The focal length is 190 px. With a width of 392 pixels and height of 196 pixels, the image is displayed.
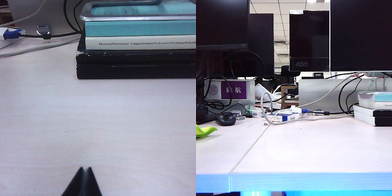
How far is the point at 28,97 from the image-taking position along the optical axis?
339 millimetres

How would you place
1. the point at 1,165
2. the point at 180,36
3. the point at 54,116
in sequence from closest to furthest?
1. the point at 1,165
2. the point at 54,116
3. the point at 180,36

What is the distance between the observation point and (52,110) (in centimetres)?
30.8

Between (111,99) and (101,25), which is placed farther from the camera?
(101,25)

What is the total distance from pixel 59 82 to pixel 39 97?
0.053m

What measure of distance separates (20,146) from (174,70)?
0.302m

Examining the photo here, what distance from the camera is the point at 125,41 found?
36.5 centimetres

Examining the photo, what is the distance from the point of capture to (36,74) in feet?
1.330

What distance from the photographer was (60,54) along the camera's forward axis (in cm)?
47.9

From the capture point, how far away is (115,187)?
0.669ft

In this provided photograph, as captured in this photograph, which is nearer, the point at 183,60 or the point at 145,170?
the point at 145,170

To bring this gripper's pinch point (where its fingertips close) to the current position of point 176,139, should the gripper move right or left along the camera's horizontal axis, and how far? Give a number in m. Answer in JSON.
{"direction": "right", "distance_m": 0.114}

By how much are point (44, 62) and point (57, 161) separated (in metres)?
0.279

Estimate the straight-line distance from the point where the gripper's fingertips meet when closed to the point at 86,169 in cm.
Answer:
13.5

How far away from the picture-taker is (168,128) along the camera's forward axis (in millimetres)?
266

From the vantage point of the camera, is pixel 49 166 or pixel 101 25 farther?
pixel 101 25

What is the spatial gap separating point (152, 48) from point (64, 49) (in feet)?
0.799

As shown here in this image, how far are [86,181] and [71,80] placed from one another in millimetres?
310

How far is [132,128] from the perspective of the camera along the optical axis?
0.270 m

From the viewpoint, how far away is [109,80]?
37.2cm

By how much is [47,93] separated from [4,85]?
0.096 meters

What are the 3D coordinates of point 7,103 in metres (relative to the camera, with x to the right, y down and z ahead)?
(-0.157, 0.010, 0.327)

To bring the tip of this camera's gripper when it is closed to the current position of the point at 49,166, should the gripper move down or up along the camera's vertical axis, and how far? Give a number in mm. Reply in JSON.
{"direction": "down", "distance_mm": 46}

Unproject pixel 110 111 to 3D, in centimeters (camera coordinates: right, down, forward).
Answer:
(2.0, 2.2, 30.1)

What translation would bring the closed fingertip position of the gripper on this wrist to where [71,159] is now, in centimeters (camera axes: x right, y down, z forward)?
(-2.7, 4.0, 13.8)

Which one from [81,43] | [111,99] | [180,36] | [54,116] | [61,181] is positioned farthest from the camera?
[81,43]

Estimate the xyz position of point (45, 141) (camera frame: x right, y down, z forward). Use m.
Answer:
(-0.072, 0.060, 0.258)
